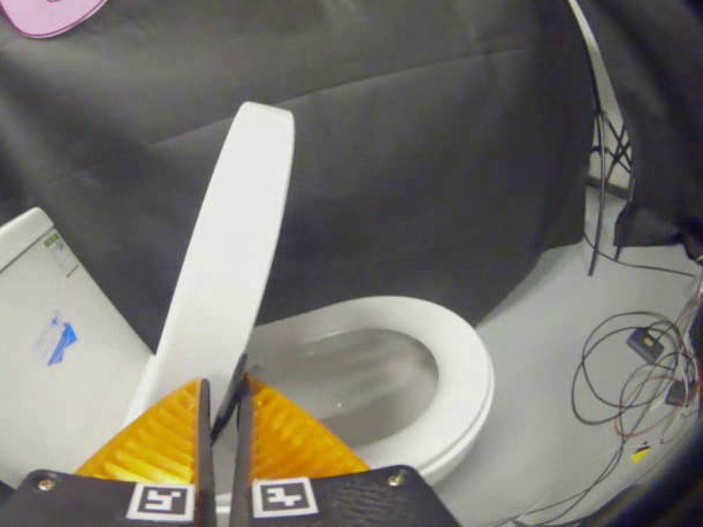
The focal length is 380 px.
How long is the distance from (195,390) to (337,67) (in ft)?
2.088

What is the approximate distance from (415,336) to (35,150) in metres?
0.809

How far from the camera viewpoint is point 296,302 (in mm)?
819

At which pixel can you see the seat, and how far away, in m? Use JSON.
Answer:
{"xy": [455, 363], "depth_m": 0.410}

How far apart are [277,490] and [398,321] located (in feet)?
1.397

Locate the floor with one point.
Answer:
(535, 432)

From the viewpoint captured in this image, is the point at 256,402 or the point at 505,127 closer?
the point at 256,402

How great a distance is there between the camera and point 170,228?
2.254ft

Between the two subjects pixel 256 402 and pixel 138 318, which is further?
pixel 138 318

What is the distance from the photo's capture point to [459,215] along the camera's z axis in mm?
764

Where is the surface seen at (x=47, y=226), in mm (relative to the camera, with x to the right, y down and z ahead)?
(-404, -55, 386)

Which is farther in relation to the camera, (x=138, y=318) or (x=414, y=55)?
(x=138, y=318)

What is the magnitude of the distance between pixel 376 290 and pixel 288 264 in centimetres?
20.8

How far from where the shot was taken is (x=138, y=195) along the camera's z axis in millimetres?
638

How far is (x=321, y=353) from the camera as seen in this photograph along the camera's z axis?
52.6 centimetres

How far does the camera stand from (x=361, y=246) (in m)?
0.766

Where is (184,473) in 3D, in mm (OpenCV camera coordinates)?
(-37, 64, 77)

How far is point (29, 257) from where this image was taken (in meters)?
0.327

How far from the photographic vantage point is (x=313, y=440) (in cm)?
10.3
